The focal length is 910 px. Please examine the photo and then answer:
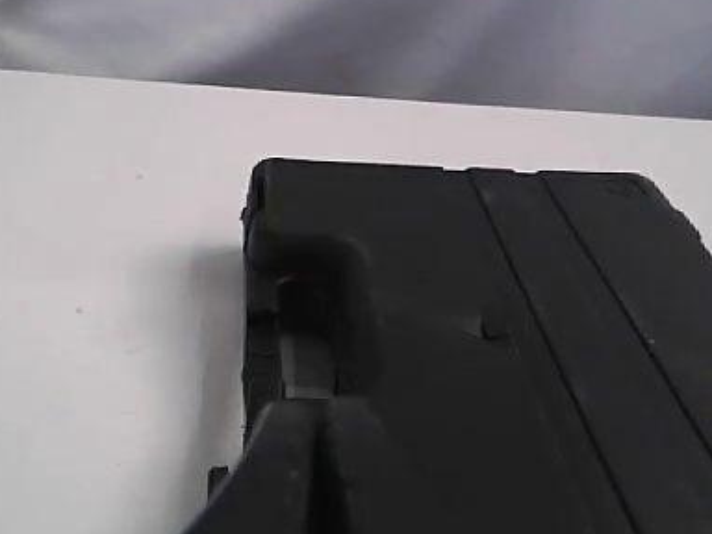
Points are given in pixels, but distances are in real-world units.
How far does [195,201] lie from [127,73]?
16.08 inches

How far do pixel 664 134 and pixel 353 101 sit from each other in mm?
224

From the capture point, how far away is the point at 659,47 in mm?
885

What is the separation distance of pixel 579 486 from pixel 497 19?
2.138 feet

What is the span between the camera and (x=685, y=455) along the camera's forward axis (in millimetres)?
309

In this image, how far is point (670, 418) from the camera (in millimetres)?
324

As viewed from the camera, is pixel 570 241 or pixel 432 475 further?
pixel 570 241

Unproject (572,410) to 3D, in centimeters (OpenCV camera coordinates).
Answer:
(7.4, 5.0, 32.1)

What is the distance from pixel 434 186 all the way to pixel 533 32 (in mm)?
478

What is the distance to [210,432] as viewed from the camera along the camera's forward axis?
1.212ft

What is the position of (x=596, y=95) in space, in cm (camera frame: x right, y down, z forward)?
(23.5, -16.9, 91.1)

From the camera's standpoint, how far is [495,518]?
0.903 ft

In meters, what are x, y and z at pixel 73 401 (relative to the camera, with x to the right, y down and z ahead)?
(-0.118, 0.056, 0.375)

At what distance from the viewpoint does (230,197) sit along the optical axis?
0.531 meters

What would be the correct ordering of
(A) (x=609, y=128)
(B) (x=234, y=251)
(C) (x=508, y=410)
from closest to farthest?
(C) (x=508, y=410), (B) (x=234, y=251), (A) (x=609, y=128)

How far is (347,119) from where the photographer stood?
2.098 ft

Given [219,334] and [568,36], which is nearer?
[219,334]

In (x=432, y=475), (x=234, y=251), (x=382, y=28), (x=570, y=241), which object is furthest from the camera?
(x=382, y=28)

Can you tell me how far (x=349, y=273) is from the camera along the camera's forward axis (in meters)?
0.382

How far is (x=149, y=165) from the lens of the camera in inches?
21.75

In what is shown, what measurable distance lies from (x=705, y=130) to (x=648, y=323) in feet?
1.183

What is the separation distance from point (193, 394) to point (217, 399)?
0.011 m

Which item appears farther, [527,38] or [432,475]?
[527,38]
